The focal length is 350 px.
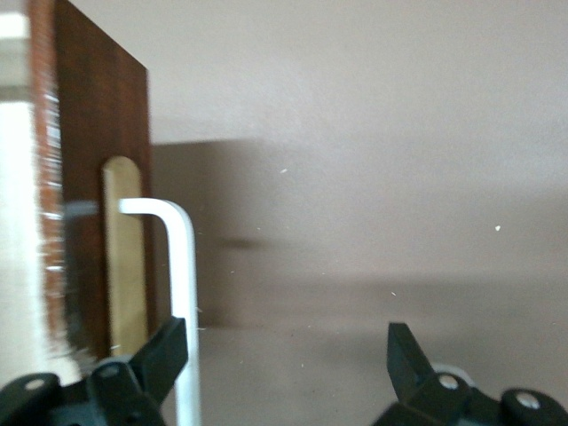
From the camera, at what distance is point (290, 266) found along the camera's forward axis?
1.016 feet

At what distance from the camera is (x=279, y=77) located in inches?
12.00

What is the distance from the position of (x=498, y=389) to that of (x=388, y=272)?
13.5 cm

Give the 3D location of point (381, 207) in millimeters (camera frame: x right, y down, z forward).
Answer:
(82, -8, 298)

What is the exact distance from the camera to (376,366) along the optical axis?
30.3 cm

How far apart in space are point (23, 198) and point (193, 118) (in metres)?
0.149

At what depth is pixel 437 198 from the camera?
0.293m

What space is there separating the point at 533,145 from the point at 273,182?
8.63 inches

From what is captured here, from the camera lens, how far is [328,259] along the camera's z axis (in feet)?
1.001

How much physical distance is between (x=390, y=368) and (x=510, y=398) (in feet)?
0.175

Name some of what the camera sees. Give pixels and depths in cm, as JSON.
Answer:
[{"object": "white handle", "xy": [183, 293], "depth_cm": 16.4}]

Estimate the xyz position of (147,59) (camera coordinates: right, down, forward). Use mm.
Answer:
(-129, -146, 317)

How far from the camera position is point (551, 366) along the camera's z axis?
0.284 m

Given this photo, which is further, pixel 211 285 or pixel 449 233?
pixel 211 285

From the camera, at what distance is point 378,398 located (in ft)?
0.996

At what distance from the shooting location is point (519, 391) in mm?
95

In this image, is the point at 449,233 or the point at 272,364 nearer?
the point at 449,233
